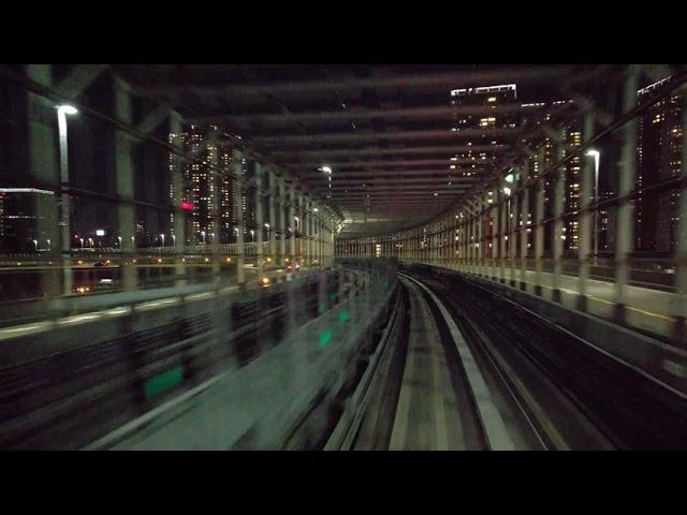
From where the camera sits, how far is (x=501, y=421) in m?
5.29

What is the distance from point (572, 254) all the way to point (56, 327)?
8.20 m

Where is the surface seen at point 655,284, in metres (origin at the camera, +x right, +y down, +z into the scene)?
(4.78, 0.42, 6.62)

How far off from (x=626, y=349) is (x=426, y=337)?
639 cm

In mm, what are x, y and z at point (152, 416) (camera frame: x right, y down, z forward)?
(-1666, 1393, 3781)

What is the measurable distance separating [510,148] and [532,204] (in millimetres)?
1607

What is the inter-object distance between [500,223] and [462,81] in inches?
359

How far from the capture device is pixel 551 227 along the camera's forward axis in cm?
959

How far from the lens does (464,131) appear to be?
1003 cm

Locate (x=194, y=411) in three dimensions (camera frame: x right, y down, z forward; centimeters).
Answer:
(-121, 125, 352)

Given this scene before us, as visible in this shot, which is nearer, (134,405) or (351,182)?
(134,405)

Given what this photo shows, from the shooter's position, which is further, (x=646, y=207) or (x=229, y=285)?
(x=229, y=285)

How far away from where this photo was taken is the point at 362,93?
7.75 metres

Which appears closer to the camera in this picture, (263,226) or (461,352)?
(461,352)

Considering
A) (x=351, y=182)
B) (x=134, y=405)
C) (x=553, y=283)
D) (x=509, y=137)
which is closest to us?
(x=134, y=405)

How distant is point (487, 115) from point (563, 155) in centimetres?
167

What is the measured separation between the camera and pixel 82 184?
616 cm

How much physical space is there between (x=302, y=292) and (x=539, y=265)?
6.60 metres

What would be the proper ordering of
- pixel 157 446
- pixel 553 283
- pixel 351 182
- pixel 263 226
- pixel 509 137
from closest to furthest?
pixel 157 446 → pixel 553 283 → pixel 509 137 → pixel 263 226 → pixel 351 182

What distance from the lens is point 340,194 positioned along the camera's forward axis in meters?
19.8

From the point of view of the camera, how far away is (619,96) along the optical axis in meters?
5.94

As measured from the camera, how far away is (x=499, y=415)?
546cm

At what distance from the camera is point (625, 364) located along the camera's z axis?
4.47 m
